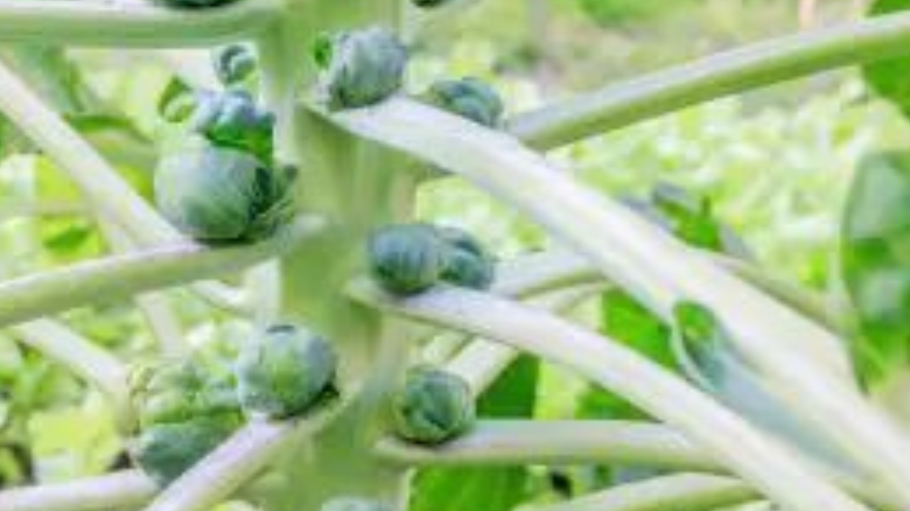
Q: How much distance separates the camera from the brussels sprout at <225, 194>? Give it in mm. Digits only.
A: 499
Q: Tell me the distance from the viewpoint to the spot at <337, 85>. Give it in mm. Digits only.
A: 507
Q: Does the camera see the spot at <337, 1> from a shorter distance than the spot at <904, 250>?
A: nope
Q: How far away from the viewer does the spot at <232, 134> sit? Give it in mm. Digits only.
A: 506
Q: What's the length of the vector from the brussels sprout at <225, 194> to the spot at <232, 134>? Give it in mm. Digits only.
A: 12
